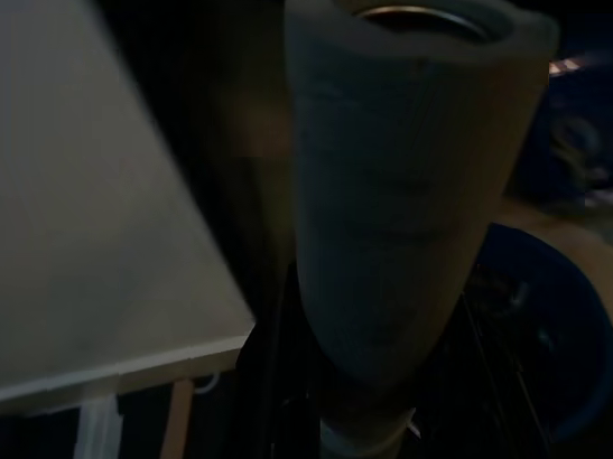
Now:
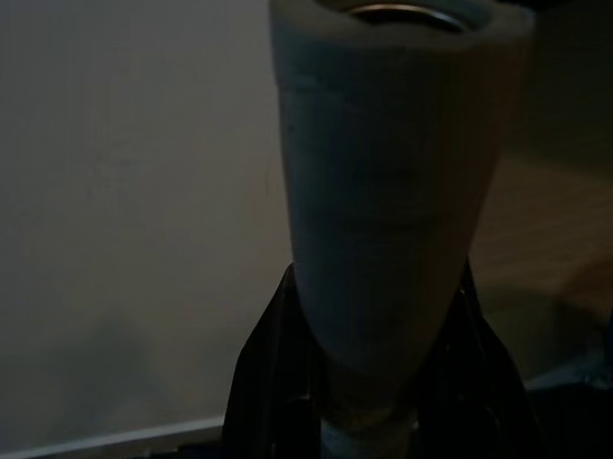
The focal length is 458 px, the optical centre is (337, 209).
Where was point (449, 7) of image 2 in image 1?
on the gripper
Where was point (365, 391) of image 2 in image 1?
on the gripper
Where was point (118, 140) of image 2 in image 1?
out of view
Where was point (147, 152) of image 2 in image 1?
out of view
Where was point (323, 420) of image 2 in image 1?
on the gripper
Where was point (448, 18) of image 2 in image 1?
on the gripper
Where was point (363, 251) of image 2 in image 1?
on the gripper
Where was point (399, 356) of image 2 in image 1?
on the gripper
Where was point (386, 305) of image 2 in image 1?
on the gripper
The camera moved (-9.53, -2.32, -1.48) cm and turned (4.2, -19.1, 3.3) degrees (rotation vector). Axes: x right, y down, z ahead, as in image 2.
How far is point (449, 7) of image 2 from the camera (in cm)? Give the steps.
Match in image 1: it moves with the camera, so can't triangulate
Depth: about 6.4 cm
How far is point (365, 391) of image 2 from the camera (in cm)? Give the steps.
Match in image 1: it moves with the camera, so can't triangulate
Depth: about 7.4 cm
